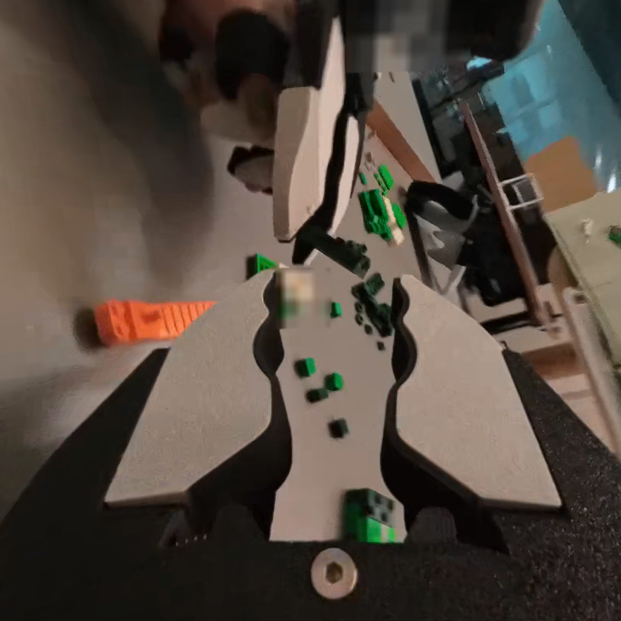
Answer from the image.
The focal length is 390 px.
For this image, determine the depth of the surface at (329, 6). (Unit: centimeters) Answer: Approximately 14.7 cm
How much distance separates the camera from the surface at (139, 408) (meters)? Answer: Approximately 0.079 m
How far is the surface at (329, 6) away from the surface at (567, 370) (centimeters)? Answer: Approximately 255.4 cm
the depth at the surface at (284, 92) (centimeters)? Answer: Approximately 14.4 cm
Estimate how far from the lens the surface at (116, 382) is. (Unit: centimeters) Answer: Approximately 15.3 cm
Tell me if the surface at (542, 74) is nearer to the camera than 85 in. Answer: No
